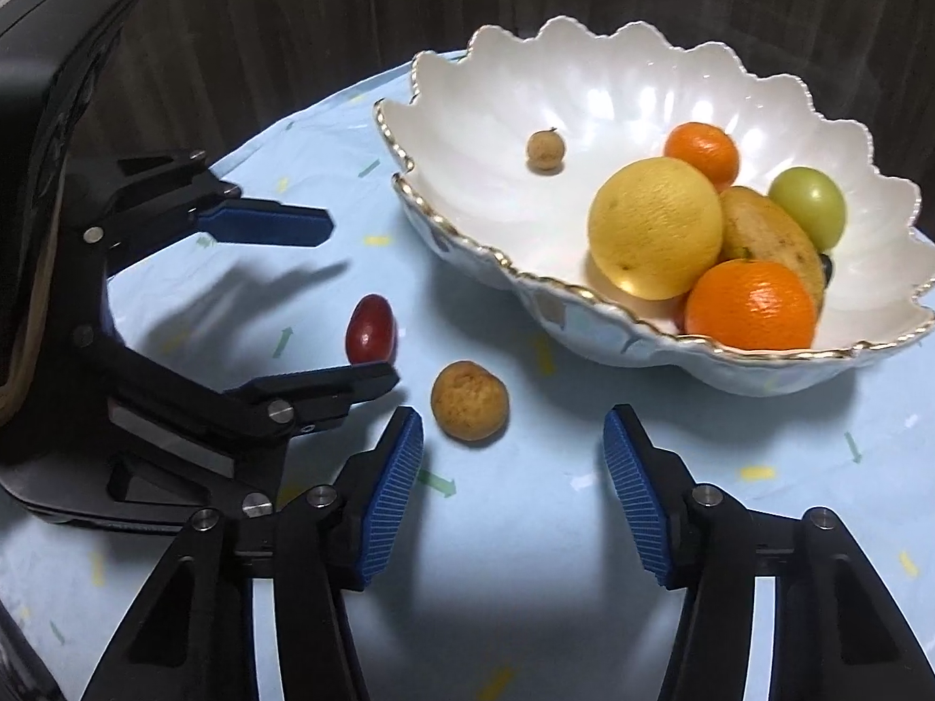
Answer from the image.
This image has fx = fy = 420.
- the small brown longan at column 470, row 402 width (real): 2.6 cm.
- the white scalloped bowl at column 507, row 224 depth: 19.5 cm.
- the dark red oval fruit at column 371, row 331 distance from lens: 15.0 cm.
